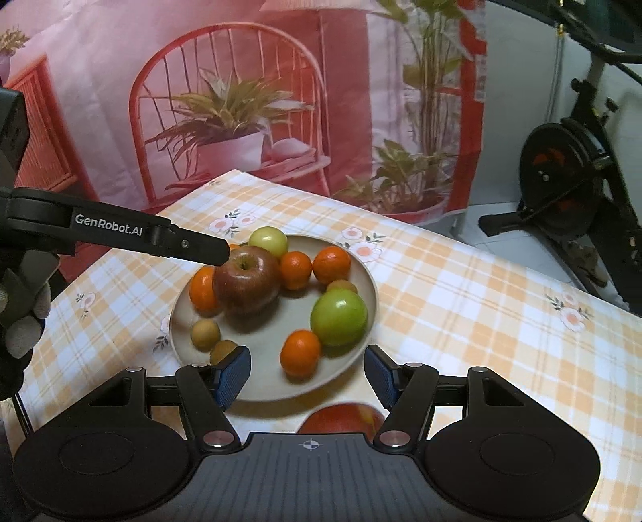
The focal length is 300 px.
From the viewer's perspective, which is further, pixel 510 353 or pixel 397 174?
pixel 397 174

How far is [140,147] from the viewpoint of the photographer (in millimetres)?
500

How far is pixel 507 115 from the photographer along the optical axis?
92.7 cm

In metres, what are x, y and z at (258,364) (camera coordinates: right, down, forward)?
(-0.042, 0.073, 0.251)

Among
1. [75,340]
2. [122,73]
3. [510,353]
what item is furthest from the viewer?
[122,73]

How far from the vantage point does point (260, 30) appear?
419mm

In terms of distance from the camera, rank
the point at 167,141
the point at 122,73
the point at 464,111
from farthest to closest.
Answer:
the point at 464,111, the point at 167,141, the point at 122,73

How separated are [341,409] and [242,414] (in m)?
0.095

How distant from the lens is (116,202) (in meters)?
0.552

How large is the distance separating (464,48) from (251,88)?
22.43 inches

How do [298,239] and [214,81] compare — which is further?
[214,81]

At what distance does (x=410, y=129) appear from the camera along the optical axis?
0.663m

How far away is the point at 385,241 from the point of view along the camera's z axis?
36.1 centimetres

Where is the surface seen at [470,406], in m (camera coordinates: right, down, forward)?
(0.042, 0.032, 0.064)

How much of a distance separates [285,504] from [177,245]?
0.156 metres

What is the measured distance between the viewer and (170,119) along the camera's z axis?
48.8 centimetres

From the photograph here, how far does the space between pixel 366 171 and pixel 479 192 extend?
82.8 cm

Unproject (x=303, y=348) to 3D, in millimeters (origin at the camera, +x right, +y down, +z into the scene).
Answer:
(-3, 51, 221)

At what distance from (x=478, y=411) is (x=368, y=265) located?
279 millimetres

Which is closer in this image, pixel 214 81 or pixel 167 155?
pixel 214 81

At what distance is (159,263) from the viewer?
378mm

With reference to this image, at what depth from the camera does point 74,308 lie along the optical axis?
0.333 meters

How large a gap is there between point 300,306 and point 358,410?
0.140 m
